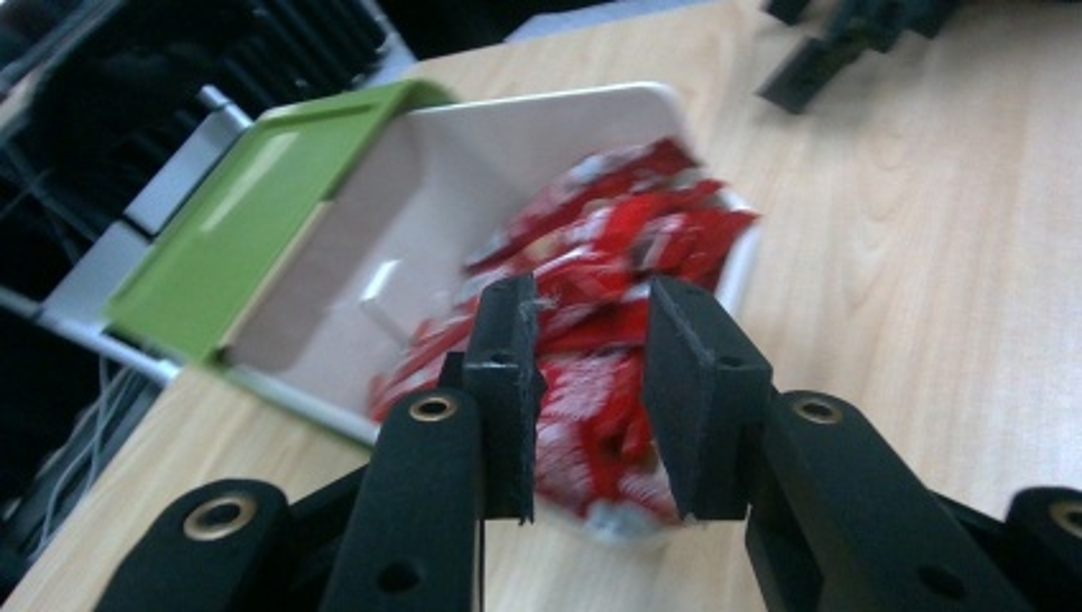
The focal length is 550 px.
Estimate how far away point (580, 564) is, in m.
0.218
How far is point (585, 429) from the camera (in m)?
0.156
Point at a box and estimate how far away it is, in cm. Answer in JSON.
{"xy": [302, 263], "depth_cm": 21.7}
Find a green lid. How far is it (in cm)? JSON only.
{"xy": [182, 299], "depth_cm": 23.1}
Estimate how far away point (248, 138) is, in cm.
30.0
